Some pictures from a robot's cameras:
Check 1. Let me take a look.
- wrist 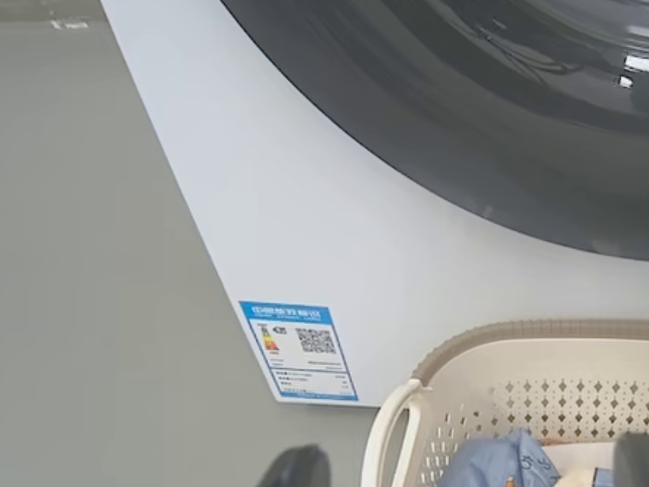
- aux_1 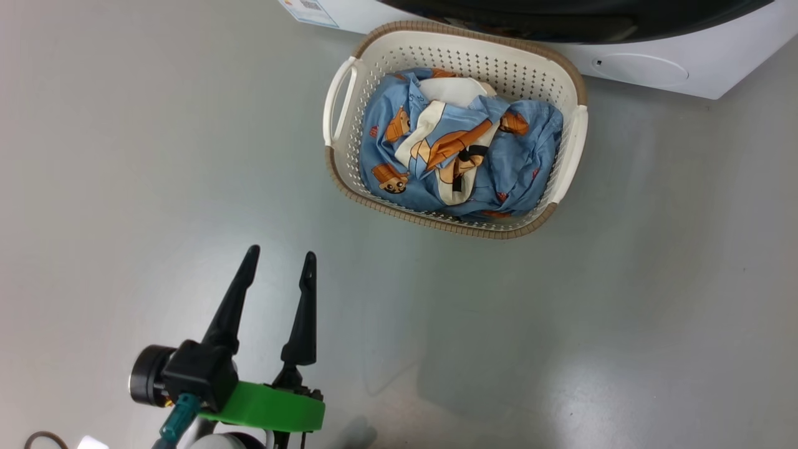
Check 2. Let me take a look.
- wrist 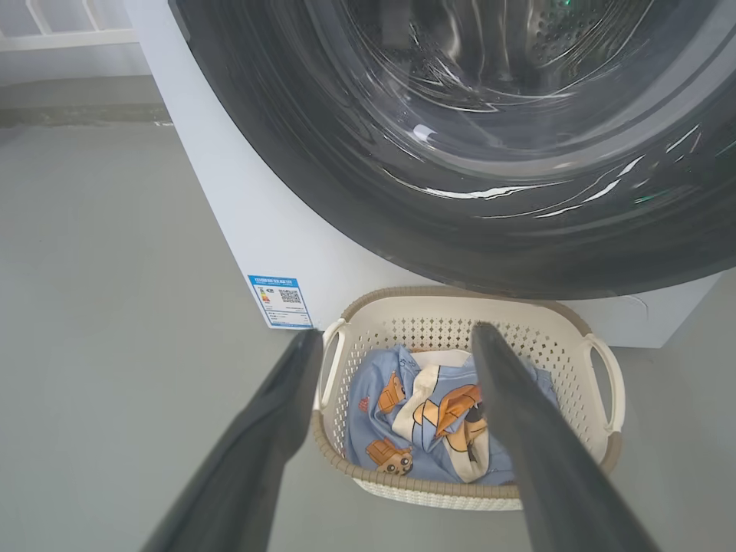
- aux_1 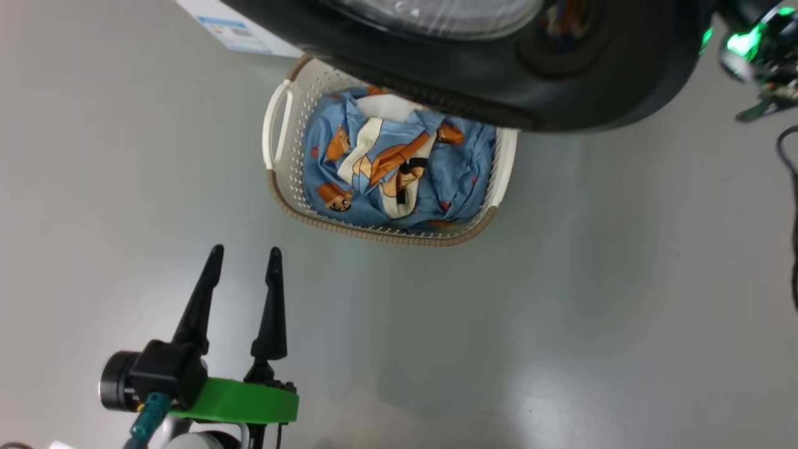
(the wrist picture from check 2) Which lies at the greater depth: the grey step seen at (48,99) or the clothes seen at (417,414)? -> The grey step sits farther back.
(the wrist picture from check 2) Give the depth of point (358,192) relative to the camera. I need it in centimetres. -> Its depth is about 34.9 cm.
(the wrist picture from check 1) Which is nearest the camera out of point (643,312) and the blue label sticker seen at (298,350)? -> I'd say point (643,312).
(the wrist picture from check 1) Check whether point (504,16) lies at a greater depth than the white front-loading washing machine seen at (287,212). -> no
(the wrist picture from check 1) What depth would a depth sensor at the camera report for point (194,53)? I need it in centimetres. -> Roughly 40.1 cm.
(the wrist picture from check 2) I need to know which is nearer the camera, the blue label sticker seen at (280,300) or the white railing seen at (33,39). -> The blue label sticker is closest.
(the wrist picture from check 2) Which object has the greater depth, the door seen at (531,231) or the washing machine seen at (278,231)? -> The washing machine is further.
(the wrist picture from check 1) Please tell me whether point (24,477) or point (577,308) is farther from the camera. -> I'd go with point (24,477).
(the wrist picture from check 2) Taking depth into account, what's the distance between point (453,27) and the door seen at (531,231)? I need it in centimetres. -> About 18.7 cm, straight-line.
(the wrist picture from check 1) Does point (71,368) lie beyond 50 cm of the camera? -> yes
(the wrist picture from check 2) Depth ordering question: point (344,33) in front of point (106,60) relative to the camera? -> yes
